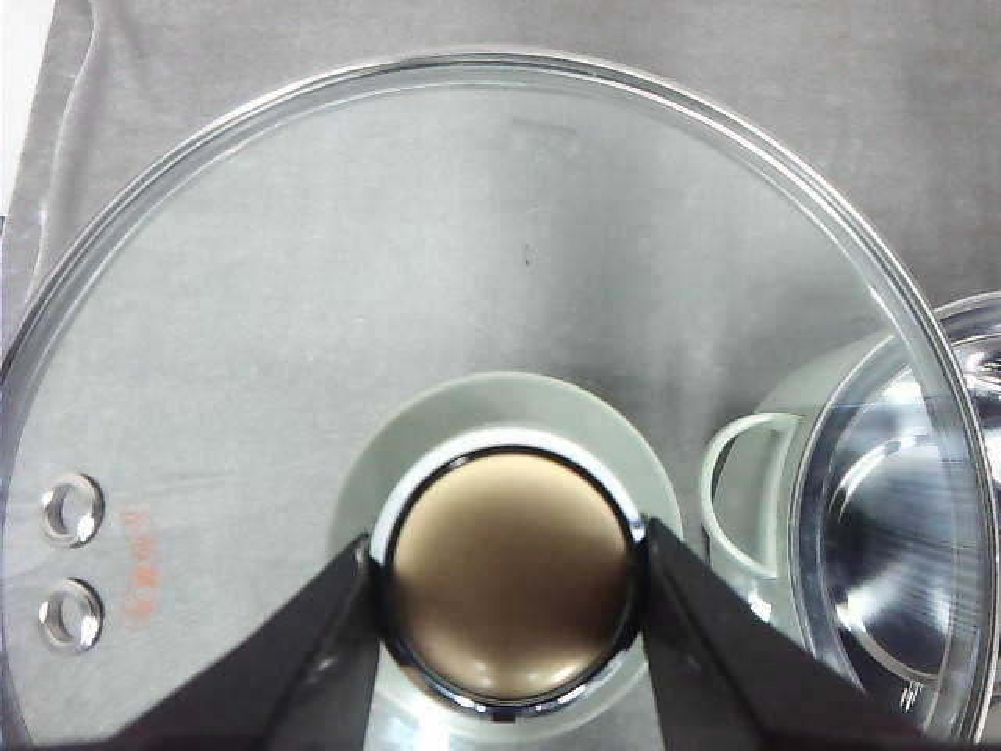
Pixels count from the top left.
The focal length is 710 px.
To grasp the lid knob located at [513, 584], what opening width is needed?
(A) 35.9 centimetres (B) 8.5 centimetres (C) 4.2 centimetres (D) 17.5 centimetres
(C) 4.2 centimetres
